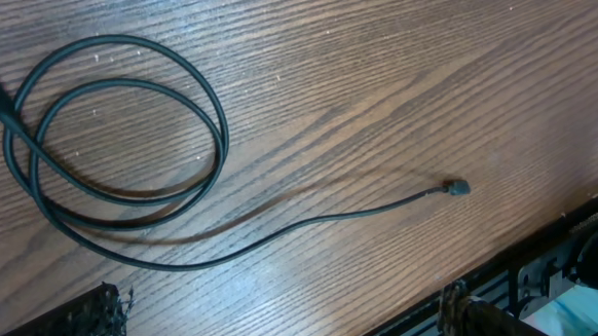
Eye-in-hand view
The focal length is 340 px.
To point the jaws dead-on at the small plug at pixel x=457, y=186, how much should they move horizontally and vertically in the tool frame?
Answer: right by 14.3 centimetres; down by 5.1 centimetres
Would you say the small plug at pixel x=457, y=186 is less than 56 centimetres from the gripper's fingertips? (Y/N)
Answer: Y
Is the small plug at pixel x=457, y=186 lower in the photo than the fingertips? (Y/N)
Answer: N
